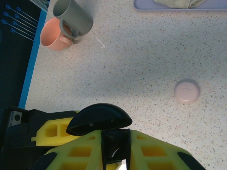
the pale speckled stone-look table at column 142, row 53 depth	38.5 centimeters
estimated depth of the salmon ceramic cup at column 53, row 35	54.3 centimeters
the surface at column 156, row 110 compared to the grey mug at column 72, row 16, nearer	the surface at column 156, row 110
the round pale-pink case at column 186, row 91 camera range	29.3 centimeters
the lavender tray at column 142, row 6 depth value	41.7 centimeters
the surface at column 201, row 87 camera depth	29.7 centimeters
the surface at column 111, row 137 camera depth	8.3 centimeters
